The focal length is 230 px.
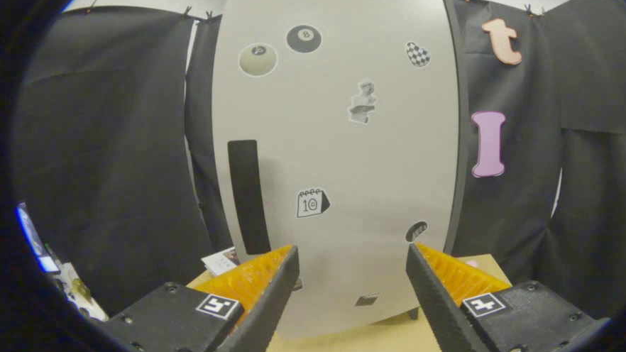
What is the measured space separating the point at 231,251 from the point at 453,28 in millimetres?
962

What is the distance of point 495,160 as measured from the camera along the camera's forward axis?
0.724m

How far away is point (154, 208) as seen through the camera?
0.928 m

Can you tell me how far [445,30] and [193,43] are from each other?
4.199 feet

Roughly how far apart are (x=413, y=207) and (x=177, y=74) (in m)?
1.233

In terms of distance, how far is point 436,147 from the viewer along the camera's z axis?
1.033 feet

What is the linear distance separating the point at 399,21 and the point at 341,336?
0.799 m

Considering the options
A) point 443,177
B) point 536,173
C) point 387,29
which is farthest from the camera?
point 536,173

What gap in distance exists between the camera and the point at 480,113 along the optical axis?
0.701m

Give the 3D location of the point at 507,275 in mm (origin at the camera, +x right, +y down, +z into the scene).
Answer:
(1024, 658, 825)

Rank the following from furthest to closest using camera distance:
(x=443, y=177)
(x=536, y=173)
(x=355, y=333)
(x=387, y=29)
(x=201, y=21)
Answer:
(x=201, y=21)
(x=536, y=173)
(x=355, y=333)
(x=443, y=177)
(x=387, y=29)

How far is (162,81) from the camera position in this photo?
2.893 feet

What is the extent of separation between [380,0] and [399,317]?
0.841 metres

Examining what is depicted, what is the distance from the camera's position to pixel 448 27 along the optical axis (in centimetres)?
26.9

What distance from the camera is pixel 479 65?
2.118 feet

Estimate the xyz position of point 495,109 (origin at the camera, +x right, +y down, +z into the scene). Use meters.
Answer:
(0.711, -0.298, 0.673)

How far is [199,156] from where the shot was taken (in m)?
1.088

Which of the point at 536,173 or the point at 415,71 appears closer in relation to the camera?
the point at 415,71

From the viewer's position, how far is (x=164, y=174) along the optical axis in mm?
964

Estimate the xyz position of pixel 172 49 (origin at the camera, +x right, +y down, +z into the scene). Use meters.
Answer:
(-0.771, -0.722, 0.865)

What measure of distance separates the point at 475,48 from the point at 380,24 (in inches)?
29.97

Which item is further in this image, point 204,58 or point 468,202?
point 204,58

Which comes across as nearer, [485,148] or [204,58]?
[485,148]
